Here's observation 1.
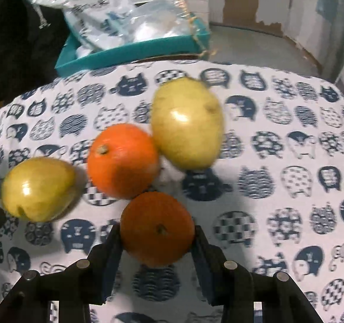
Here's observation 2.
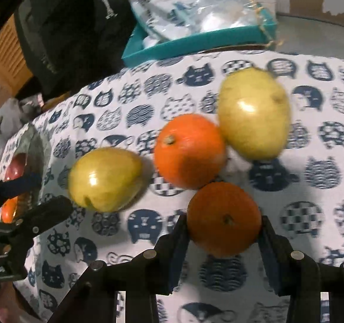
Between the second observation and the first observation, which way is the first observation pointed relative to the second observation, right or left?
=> right
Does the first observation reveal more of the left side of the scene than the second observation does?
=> no
